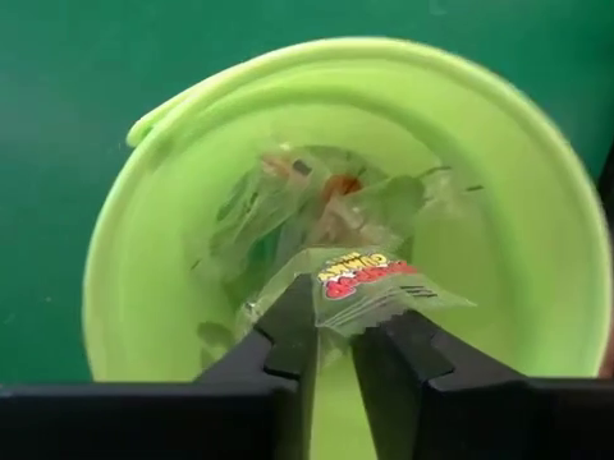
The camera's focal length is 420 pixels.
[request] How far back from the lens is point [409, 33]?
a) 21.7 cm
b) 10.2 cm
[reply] a
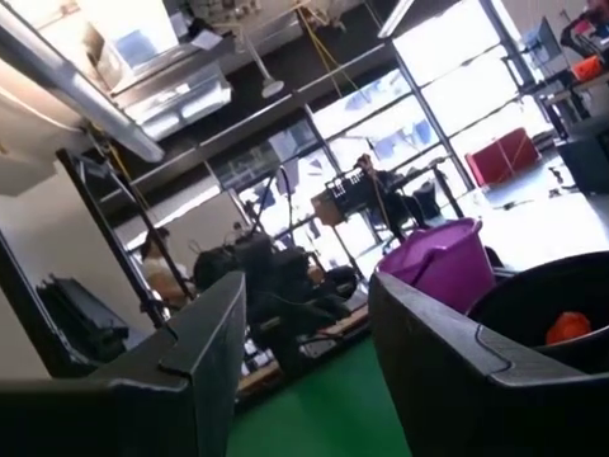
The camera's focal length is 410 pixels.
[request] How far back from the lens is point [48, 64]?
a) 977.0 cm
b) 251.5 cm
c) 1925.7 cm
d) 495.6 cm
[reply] b
